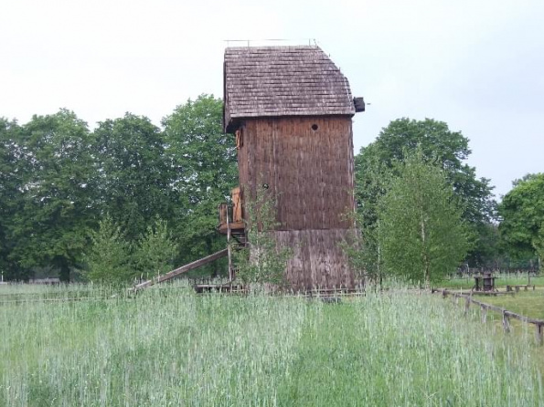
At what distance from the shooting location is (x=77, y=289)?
28774mm

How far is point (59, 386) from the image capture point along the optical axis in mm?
7989

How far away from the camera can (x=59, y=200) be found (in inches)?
1463

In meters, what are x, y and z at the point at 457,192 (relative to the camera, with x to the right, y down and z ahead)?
(12.44, -0.77, 42.16)

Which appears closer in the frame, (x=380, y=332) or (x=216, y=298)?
(x=380, y=332)

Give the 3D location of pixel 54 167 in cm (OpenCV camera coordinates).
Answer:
(-1334, -221, 3844)

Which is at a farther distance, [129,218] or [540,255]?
[129,218]

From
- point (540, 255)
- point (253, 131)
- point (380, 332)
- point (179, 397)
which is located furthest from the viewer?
point (253, 131)

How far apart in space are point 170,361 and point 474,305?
40.7 ft

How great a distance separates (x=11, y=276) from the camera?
40.2 metres

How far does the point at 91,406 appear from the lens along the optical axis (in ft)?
24.4

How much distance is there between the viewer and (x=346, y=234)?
1007 inches

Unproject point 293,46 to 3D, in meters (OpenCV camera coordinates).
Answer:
(0.95, -7.09, 28.40)

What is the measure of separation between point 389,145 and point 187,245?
50.5ft

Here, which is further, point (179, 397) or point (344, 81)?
point (344, 81)

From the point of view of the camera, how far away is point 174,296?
19479 millimetres

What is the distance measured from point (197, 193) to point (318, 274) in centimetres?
1570

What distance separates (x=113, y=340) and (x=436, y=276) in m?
13.5

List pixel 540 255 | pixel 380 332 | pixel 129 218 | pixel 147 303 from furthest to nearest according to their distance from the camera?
1. pixel 129 218
2. pixel 540 255
3. pixel 147 303
4. pixel 380 332

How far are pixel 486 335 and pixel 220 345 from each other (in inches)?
185

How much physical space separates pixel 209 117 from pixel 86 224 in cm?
1018

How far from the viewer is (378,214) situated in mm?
24520

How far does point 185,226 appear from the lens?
38502mm
